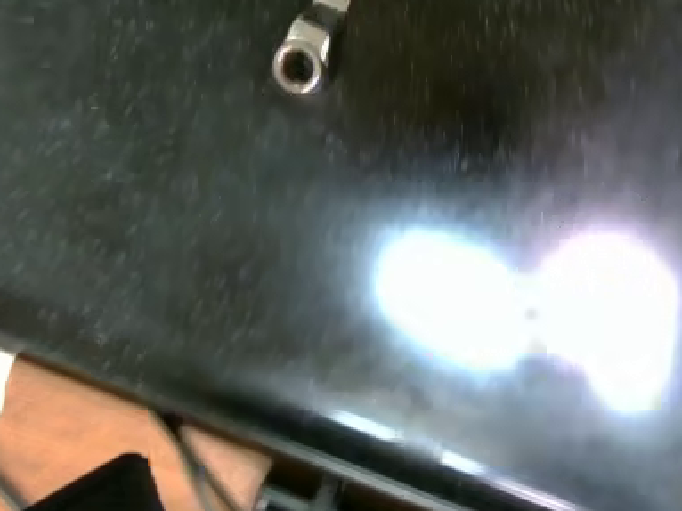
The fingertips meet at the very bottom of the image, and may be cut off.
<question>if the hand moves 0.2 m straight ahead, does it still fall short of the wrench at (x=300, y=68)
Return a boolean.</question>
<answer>False</answer>
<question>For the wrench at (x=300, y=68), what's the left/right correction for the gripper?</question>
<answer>2.2 in to the left</answer>
